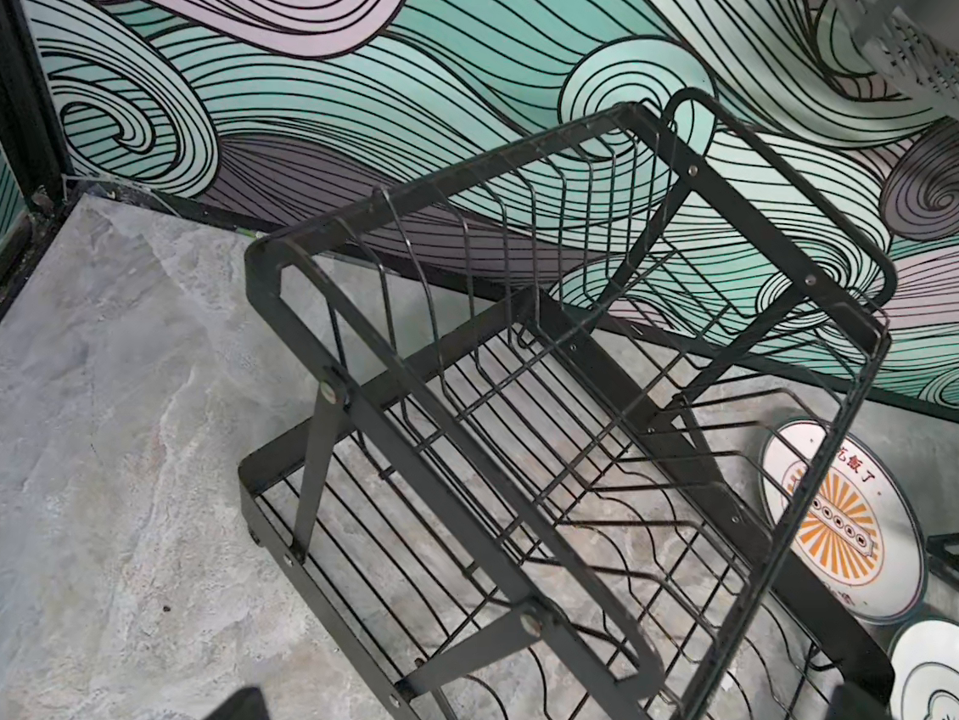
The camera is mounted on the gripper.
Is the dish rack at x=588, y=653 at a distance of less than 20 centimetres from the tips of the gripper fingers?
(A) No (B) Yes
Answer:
(B)
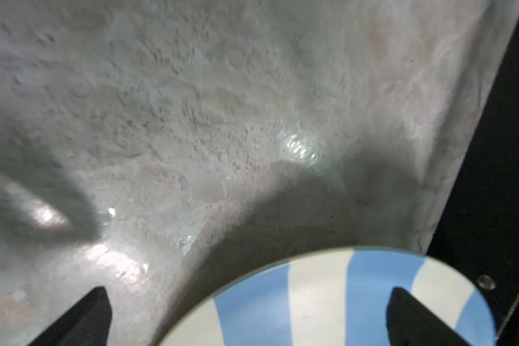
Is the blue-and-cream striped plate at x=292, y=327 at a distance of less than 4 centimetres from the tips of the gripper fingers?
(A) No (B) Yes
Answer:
(A)
